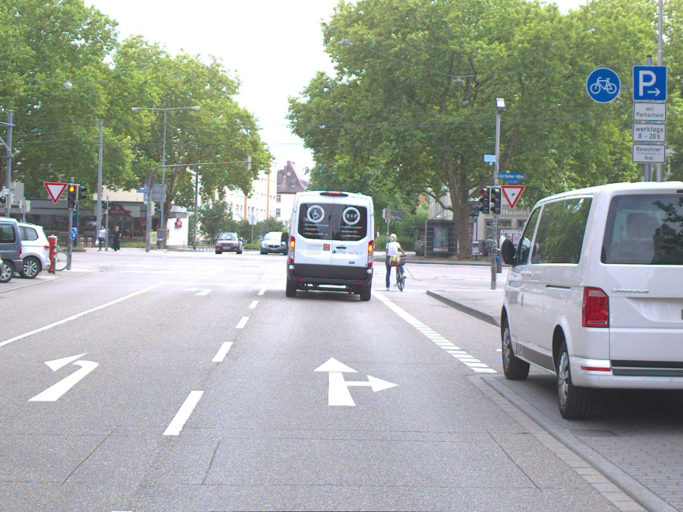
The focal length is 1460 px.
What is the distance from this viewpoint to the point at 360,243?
111ft

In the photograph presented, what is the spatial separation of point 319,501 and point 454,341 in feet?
43.7

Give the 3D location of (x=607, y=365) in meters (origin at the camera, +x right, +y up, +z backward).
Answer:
(2.06, -0.85, -11.37)

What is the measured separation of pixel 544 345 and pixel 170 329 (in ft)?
32.1

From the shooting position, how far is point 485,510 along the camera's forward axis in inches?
321

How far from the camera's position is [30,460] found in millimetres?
9734

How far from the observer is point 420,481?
9.21m

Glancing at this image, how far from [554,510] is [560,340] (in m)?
4.76

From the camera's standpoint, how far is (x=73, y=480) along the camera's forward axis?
355 inches

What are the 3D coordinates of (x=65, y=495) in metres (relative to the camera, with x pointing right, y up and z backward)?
(-1.62, -1.40, -8.56)

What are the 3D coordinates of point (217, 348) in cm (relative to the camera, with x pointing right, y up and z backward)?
(-162, -120, -1896)

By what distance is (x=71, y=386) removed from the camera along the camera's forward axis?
14190mm

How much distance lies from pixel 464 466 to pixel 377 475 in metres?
0.81

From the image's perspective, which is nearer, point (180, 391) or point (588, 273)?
point (588, 273)

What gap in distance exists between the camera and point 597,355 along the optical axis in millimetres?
11392

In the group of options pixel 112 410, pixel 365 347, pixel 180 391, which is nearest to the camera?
pixel 112 410

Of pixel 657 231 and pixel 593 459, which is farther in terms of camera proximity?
pixel 657 231

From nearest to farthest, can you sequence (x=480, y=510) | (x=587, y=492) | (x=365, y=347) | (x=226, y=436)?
(x=480, y=510) < (x=587, y=492) < (x=226, y=436) < (x=365, y=347)

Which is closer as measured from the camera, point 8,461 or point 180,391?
point 8,461

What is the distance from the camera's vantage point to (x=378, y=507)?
8.19 meters

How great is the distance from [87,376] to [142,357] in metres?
2.39

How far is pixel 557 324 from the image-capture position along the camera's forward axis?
42.8ft

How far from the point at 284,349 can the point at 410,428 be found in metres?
7.60
